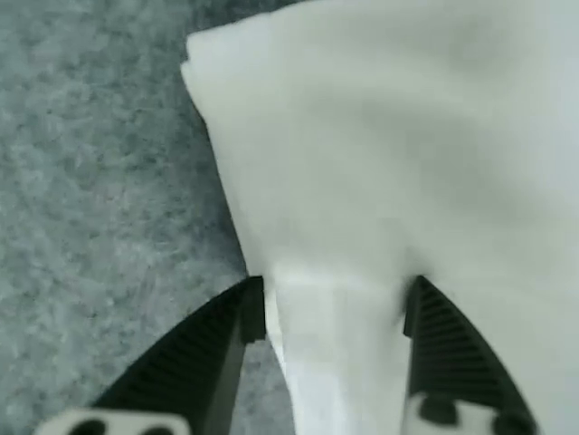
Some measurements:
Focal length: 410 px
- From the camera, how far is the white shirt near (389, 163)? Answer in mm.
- 115 millimetres
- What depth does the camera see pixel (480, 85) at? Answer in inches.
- 4 inches
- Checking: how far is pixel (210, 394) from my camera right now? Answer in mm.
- 84 millimetres
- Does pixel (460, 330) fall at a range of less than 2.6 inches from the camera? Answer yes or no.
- no
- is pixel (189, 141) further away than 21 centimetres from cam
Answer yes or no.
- no
